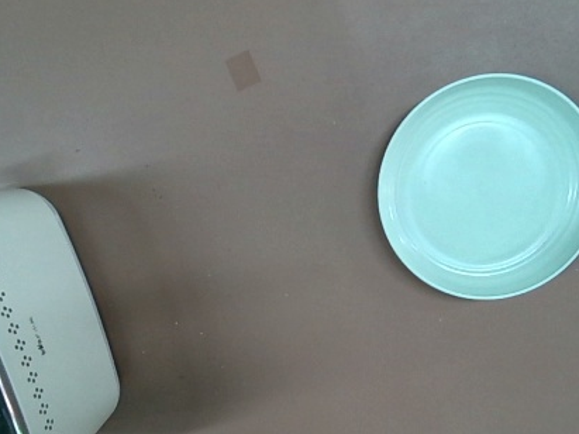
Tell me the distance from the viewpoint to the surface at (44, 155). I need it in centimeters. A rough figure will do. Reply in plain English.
The depth at the surface at (44, 155) is 53 centimeters.
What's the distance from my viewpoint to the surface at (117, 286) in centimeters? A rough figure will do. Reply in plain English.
The depth at the surface at (117, 286) is 54 centimeters.
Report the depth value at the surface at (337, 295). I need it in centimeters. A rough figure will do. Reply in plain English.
The distance between the lens and the surface at (337, 295) is 53 centimeters.
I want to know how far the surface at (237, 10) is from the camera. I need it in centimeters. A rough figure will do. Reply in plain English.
Seen from the camera, the surface at (237, 10) lies at a depth of 51 centimeters.
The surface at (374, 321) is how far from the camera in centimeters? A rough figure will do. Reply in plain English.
From the viewpoint of this photo, the surface at (374, 321) is 53 centimeters away.
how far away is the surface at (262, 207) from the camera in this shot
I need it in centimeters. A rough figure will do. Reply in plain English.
Seen from the camera, the surface at (262, 207) lies at a depth of 52 centimeters.
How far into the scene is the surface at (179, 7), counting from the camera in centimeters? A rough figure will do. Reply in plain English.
The depth at the surface at (179, 7) is 51 centimeters.
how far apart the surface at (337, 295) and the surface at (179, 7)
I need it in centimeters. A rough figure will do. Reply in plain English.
Straight-line distance, the surface at (337, 295) to the surface at (179, 7): 30 centimeters.
